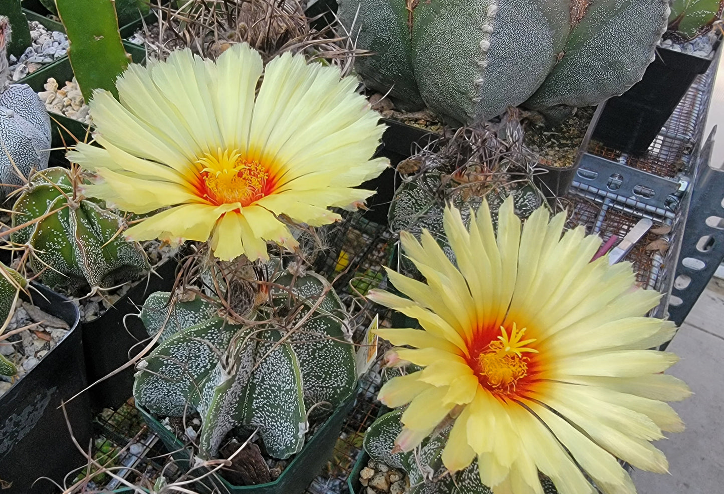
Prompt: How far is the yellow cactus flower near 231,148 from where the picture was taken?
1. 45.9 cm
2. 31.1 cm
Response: 2.

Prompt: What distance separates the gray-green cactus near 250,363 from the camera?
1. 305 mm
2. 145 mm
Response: 1.

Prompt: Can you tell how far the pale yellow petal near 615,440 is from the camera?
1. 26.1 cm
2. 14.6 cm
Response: 1.

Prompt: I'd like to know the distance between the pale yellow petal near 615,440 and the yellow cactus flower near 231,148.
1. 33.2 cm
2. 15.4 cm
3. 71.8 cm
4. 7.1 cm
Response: 2.

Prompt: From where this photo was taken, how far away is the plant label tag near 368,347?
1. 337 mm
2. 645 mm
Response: 1.

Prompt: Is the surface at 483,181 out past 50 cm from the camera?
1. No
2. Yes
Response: 1.

